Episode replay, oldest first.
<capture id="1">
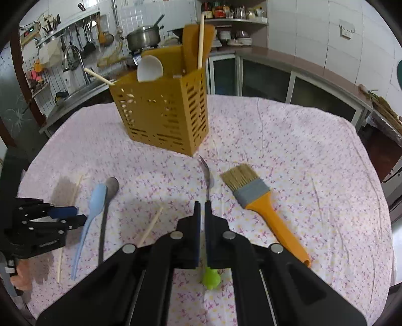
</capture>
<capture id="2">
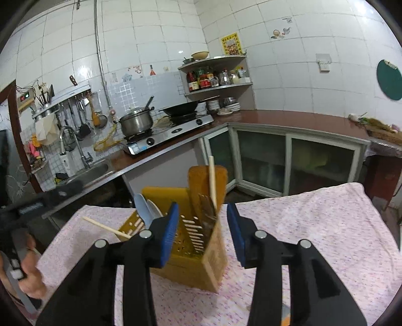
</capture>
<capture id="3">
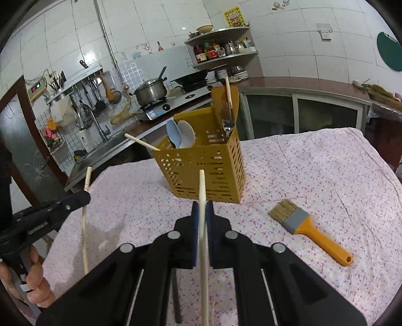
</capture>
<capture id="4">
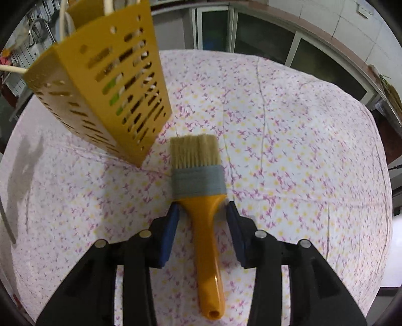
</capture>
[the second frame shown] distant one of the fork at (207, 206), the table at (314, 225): The table.
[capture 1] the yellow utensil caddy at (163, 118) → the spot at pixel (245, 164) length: 140 mm.
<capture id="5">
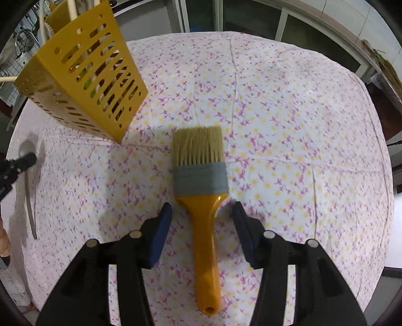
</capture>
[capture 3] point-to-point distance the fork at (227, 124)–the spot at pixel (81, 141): 1358 mm.
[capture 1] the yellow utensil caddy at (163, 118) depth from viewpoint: 217 mm.
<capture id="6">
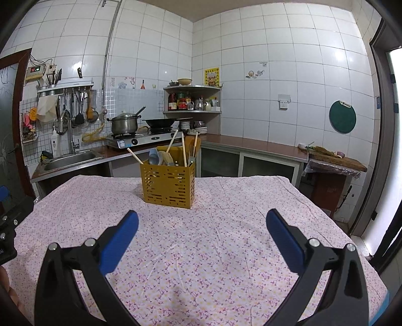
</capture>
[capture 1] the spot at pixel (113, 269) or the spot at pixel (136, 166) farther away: The spot at pixel (136, 166).
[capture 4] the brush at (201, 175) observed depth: 126 mm.
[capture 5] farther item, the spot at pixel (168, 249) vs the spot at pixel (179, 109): The spot at pixel (179, 109).
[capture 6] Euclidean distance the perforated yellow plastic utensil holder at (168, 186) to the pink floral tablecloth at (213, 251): 225 mm.
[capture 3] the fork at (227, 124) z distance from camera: 260 mm.
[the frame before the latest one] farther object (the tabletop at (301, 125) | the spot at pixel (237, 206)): The tabletop at (301, 125).
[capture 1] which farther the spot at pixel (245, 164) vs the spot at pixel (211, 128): The spot at pixel (211, 128).
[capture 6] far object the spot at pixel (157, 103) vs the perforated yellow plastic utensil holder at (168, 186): The spot at pixel (157, 103).
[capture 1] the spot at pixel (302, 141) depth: 253 mm.
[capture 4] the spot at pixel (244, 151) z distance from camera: 144 mm.
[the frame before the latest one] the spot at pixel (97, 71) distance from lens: 86 mm.
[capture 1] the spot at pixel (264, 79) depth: 1003 mm.
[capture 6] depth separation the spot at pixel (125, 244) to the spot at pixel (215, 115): 1945 mm.
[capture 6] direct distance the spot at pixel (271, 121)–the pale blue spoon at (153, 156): 1531 mm.
